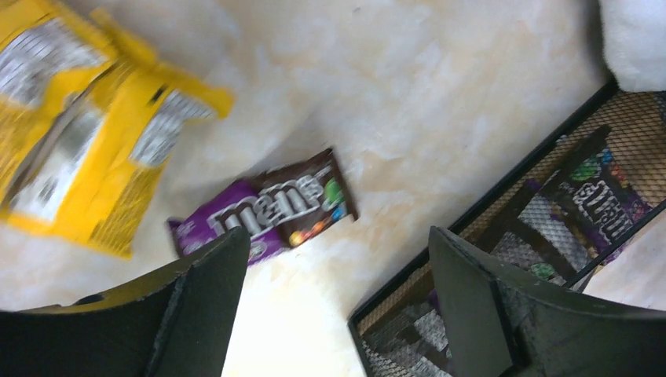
(1) how far do I still have to push forward to be even with the yellow candy bag at 82,203
Solution: 0.020 metres
(2) Left or right of the claw is the yellow candy bag at 82,203?
1. left
2. right
Solution: 1
